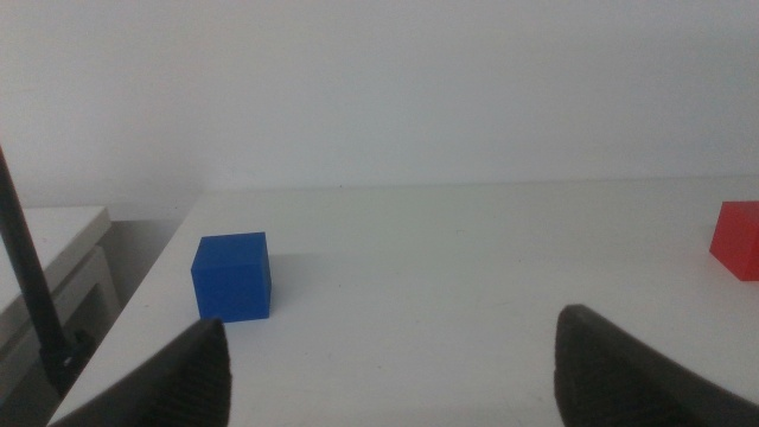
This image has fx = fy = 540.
Listing the blue cube seen at (230, 265) and the red cube seen at (733, 248) by position from left to right, someone accidentally reversed the order. Which ended up first, the red cube seen at (733, 248) or the blue cube seen at (230, 265)? the red cube
In a selfie-style mirrored version of this photo, is the blue cube seen at (230, 265) on the left side? no
